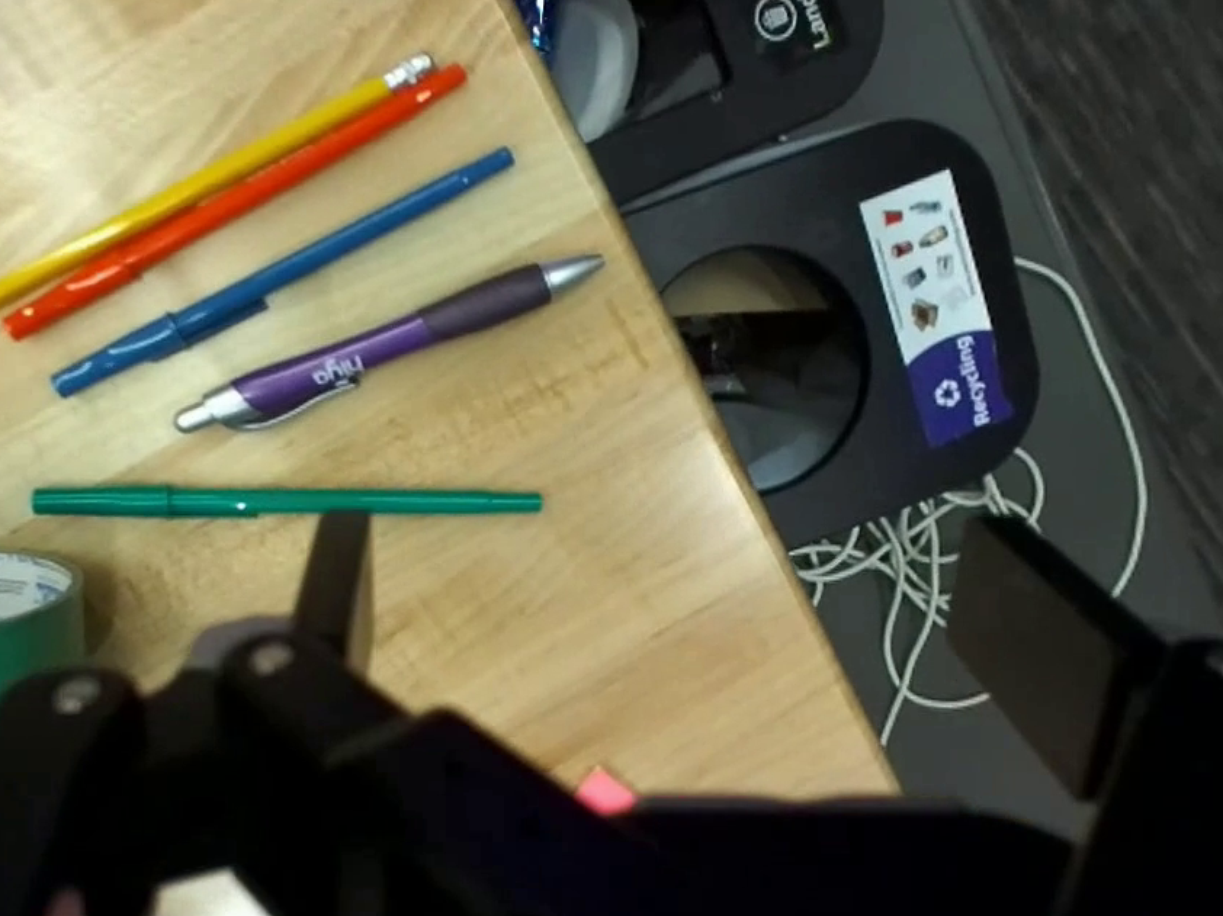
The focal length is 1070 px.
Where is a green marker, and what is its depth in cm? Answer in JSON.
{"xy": [413, 501], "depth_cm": 33.1}
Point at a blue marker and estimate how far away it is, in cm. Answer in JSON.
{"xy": [308, 257], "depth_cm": 31.3}
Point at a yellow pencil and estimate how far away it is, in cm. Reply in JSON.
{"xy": [166, 208], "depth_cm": 30.5}
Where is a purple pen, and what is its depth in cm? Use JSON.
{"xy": [397, 343], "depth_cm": 31.5}
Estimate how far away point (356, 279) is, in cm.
32.1
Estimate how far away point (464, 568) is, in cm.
34.2
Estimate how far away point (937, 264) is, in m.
0.828
